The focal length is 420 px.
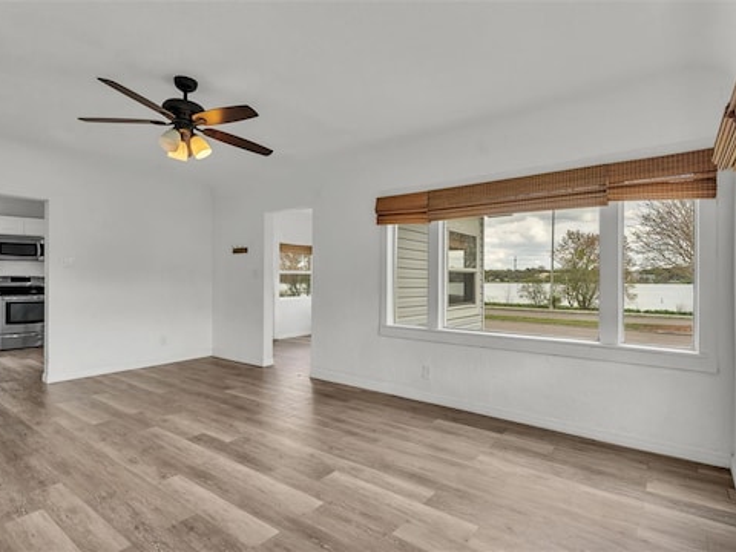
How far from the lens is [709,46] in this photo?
97.3 inches

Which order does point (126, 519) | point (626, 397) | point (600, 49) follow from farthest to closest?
1. point (626, 397)
2. point (600, 49)
3. point (126, 519)

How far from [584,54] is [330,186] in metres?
2.88

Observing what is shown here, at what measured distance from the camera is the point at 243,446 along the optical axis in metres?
2.97

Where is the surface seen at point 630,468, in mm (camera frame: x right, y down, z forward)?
(1654, 1209, 2646)

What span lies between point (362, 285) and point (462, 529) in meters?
2.81

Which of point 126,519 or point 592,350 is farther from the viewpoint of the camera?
point 592,350

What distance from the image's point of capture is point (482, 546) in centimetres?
189

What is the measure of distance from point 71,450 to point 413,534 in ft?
7.95

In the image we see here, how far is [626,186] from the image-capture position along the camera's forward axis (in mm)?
2960

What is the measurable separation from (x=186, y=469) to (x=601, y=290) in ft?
10.2

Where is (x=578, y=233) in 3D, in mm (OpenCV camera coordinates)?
(1686, -338, 3364)

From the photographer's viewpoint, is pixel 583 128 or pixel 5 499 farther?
pixel 583 128

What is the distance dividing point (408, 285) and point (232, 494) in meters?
2.65

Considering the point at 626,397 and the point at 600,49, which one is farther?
the point at 626,397

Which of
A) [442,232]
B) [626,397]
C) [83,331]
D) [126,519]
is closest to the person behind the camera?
[126,519]

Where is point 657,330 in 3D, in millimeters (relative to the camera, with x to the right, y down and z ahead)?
(2049, 385, 2980)

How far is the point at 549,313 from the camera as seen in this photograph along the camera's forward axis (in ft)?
11.4

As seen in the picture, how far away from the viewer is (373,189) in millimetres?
4468

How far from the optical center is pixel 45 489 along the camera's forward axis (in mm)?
2363

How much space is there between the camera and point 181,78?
2.87m

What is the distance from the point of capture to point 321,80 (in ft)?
9.81

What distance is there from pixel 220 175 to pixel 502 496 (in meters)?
4.95
